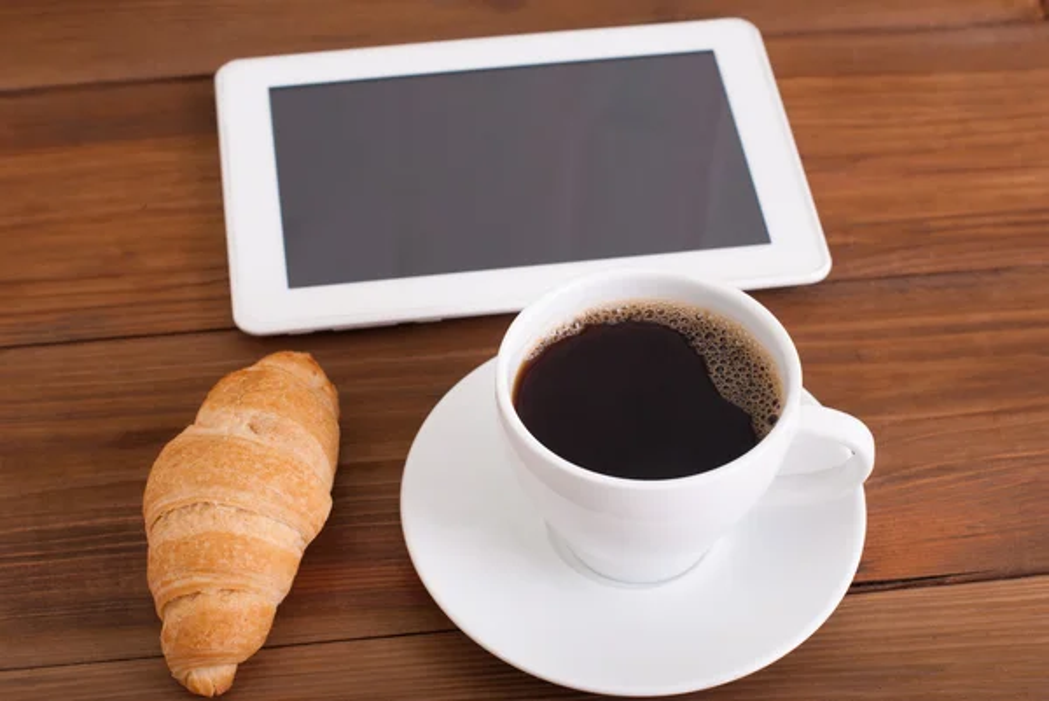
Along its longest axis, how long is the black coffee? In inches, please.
3.0in.
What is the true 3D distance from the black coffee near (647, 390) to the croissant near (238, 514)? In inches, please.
4.9in.
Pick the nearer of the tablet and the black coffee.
The black coffee.
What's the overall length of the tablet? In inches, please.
7.9in.
